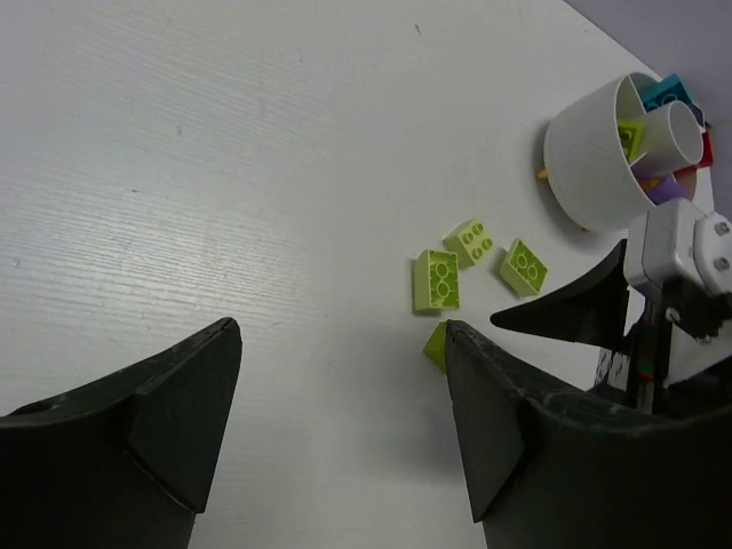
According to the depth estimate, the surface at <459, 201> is 41.7 cm from the camera.
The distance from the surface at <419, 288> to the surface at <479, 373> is 26.0 cm.
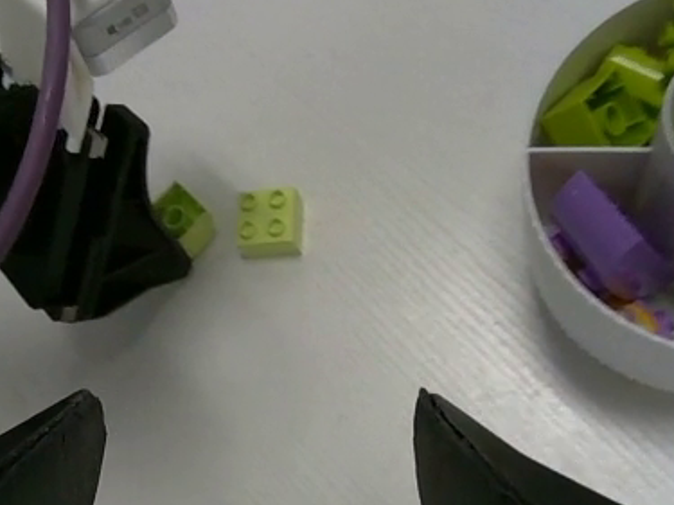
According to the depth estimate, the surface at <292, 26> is 44.2 cm from the camera.
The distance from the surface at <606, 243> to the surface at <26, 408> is 32.4 cm.
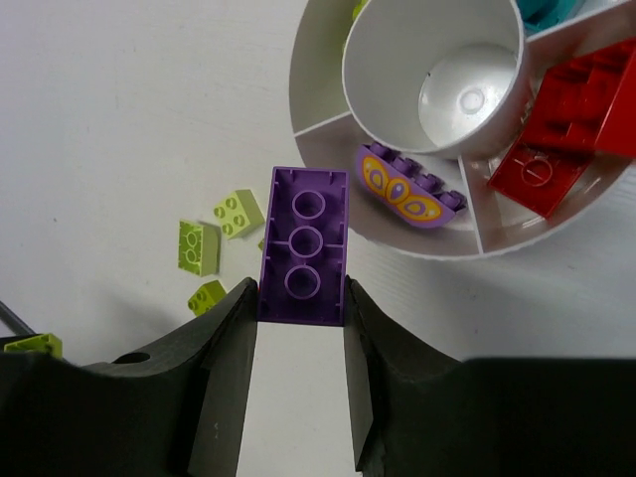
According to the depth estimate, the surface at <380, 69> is 16.8 cm from the camera.
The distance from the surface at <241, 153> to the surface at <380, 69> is 18.9 cm.
